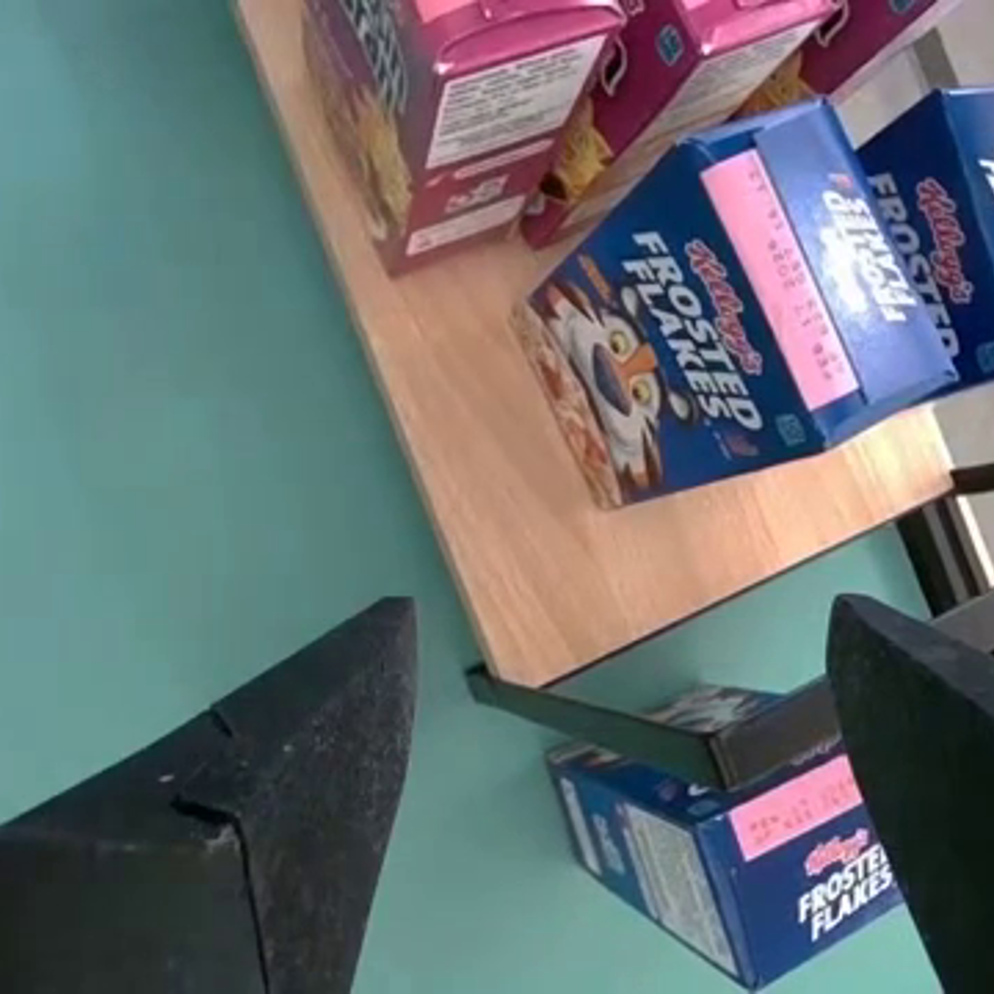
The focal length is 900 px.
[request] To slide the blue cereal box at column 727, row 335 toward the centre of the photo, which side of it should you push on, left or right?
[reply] right
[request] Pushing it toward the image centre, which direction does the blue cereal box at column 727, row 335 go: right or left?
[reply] left
